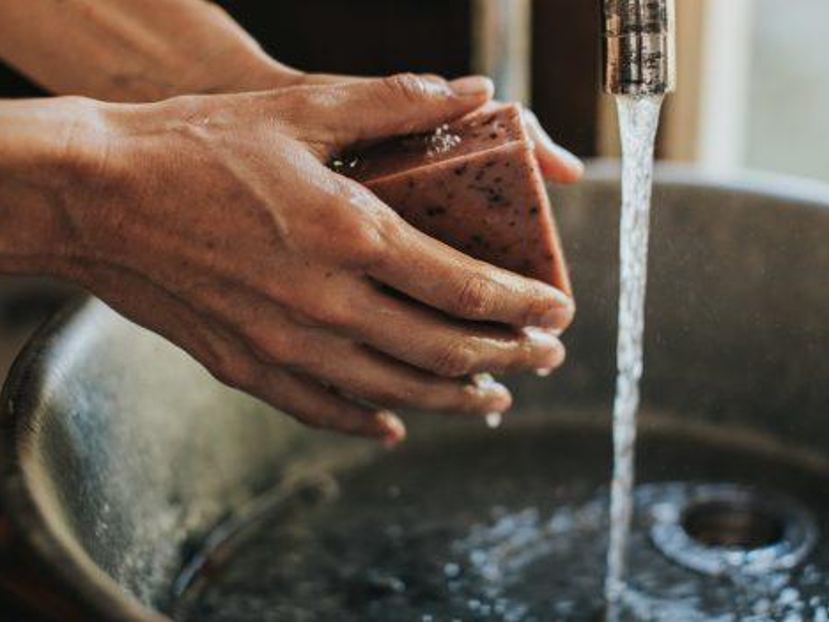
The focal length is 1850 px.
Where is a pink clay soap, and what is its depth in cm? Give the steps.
Pixel: (470, 190)
Edges: (349, 151), (558, 238)
Span in the image = √((558 − 349)² + (238 − 151)²) = 226 px
Actual span ≈ 7.0 cm
Depth = focal length × actual span / span in the image = 1850 × 7.0 / 226 = 57.3 cm
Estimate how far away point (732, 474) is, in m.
0.69
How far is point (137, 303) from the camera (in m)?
0.55
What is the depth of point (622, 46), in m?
0.54
